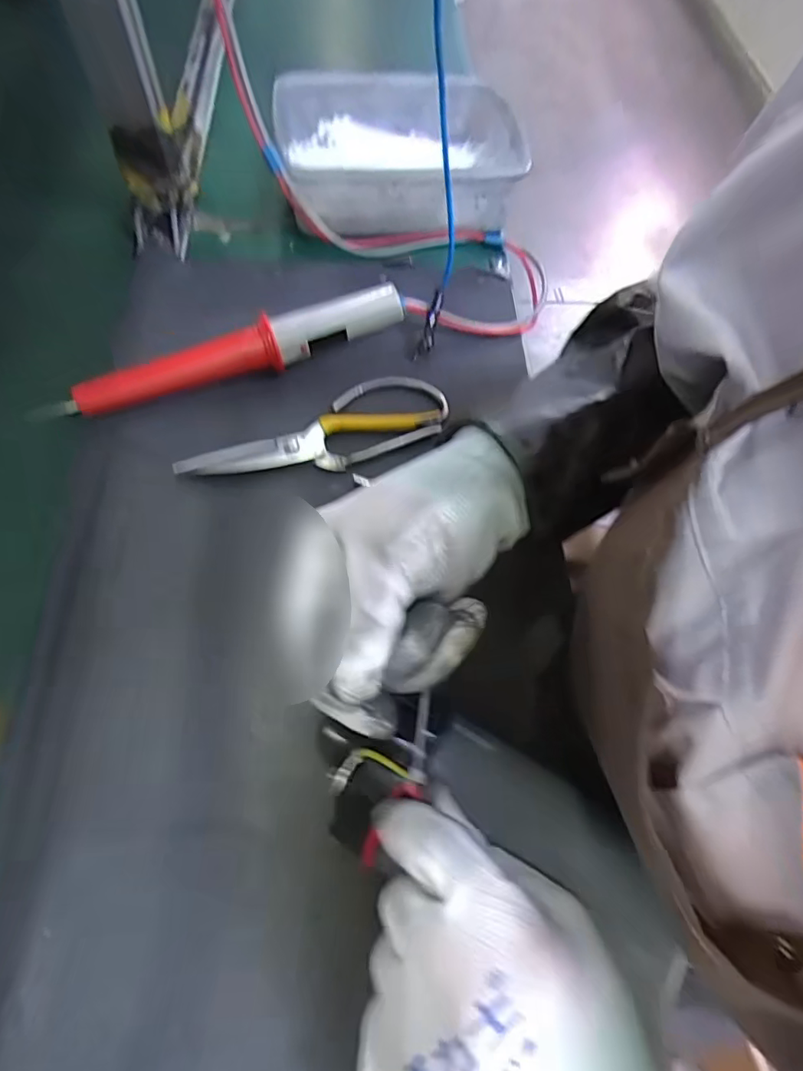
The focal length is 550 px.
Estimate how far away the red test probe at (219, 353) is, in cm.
41.1
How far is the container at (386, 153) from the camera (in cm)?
52.3
